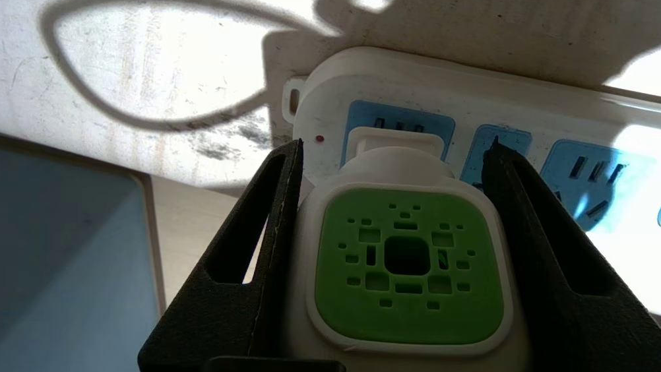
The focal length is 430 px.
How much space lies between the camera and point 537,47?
14.2cm

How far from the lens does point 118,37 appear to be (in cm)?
17.6

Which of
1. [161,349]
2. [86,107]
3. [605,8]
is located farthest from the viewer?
[86,107]

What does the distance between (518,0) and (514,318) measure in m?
0.106

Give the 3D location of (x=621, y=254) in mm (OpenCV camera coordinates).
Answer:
(111, 26, 158)

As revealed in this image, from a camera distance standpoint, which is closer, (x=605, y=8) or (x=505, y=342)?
(x=505, y=342)

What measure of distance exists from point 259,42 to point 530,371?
0.139 metres

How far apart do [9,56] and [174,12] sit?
80 mm

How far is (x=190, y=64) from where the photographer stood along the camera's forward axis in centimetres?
17.8

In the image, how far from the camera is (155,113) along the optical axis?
0.196m

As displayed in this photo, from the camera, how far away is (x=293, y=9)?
5.98 inches

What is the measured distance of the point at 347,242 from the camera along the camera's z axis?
0.280 ft

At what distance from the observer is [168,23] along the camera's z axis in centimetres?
16.8

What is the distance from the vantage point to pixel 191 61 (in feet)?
0.580

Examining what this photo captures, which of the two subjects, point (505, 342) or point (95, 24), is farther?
point (95, 24)

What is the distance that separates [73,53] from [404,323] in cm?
17.9

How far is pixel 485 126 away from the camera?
140mm

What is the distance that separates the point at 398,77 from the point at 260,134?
0.074 m

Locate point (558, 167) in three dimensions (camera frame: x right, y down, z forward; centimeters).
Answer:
(7.9, -0.6, 14.3)

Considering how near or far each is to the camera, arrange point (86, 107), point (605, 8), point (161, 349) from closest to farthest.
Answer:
point (161, 349), point (605, 8), point (86, 107)

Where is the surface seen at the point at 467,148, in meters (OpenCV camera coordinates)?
(0.047, -0.013, 0.145)

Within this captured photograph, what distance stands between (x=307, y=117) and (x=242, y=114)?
45mm
